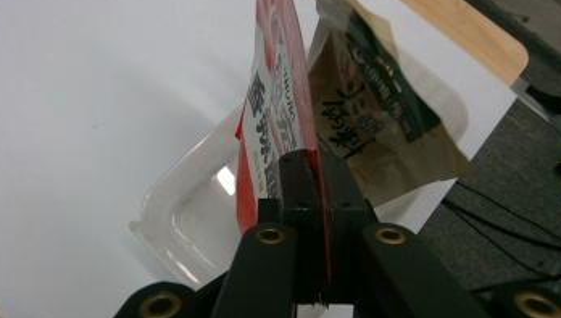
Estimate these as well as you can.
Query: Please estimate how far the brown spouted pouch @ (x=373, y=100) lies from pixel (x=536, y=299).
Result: around 17.5 cm
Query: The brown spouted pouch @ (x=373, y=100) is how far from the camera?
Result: around 22.3 cm
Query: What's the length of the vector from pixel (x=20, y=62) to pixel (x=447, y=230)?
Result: around 104.9 cm
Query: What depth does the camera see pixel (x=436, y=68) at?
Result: around 38.9 cm
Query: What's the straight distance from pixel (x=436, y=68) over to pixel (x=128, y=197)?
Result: around 34.5 cm
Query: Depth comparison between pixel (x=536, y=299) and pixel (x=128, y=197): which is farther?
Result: pixel (x=128, y=197)
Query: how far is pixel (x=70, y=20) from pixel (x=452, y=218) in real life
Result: around 103.8 cm
